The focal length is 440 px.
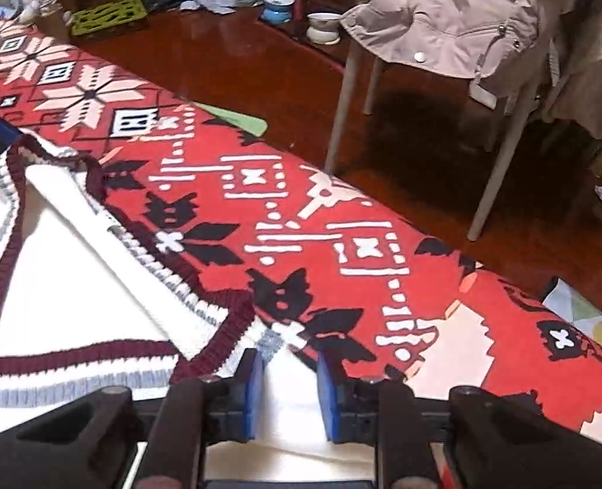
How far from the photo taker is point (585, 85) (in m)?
0.59

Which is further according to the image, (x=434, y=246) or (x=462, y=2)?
(x=462, y=2)

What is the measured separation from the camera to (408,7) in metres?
0.61

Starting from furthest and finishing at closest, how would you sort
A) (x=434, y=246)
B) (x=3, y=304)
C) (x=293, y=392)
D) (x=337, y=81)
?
(x=337, y=81), (x=434, y=246), (x=3, y=304), (x=293, y=392)

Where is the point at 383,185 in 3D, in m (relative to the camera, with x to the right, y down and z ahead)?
(0.191, -0.138, 0.999)

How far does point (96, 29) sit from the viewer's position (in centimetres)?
136.7

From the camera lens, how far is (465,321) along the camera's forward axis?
0.662 ft

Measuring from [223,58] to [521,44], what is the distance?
1061mm

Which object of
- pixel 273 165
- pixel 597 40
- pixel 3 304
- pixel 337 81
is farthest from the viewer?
pixel 337 81

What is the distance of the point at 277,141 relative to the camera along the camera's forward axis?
3.562 feet

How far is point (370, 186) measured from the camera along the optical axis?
99.3 cm

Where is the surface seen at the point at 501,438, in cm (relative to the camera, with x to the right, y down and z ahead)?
(3.5, 3.4, 6.5)

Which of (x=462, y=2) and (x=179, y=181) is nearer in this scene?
(x=179, y=181)

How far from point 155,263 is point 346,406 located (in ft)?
0.45

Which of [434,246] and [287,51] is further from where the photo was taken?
[287,51]

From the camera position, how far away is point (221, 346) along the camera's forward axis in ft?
0.51

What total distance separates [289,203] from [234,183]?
3.5 centimetres

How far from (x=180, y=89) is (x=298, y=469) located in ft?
4.15

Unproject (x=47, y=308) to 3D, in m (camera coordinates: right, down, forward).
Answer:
(-0.120, 0.030, 0.181)

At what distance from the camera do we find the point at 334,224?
236 millimetres

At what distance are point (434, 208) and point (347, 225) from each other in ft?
2.57

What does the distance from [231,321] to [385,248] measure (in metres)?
0.10

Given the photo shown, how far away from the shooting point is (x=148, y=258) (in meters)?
0.20
